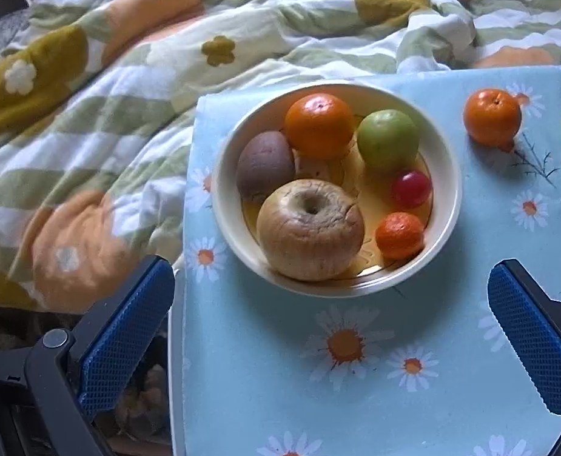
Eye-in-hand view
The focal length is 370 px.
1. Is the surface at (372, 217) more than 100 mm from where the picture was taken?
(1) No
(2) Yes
(2)
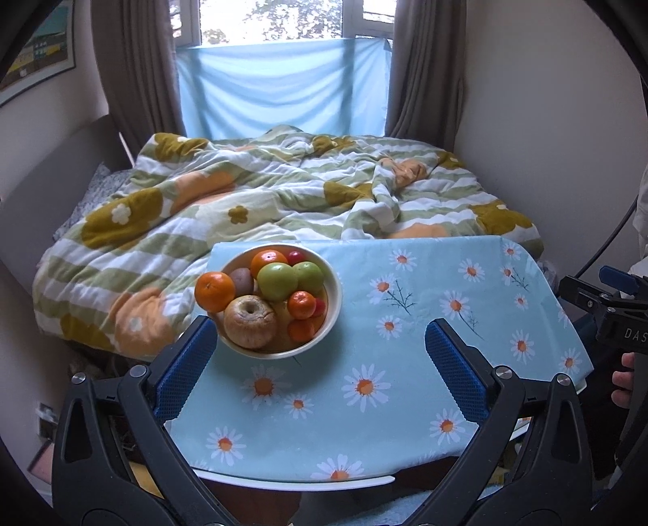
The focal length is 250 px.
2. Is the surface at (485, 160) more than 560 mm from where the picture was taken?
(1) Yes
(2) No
(1)
